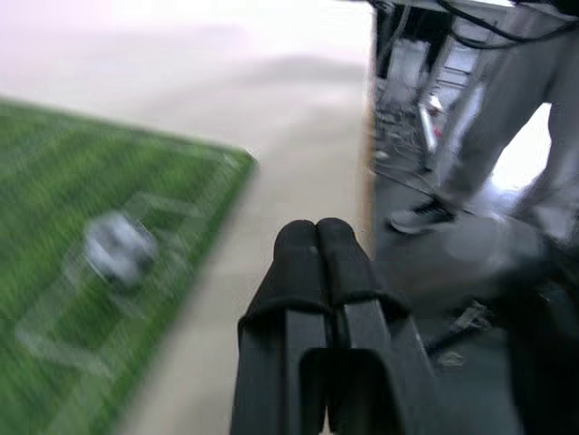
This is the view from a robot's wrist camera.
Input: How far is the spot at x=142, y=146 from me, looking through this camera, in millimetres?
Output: approx. 206mm
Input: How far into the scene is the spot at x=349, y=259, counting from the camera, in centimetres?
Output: approx. 7.5cm
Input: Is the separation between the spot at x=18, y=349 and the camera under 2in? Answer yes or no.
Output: no
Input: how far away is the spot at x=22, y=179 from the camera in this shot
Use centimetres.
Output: approx. 17.2cm
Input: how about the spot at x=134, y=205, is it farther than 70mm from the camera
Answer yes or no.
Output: yes
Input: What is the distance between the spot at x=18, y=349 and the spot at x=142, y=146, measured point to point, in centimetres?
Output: approx. 12.7cm
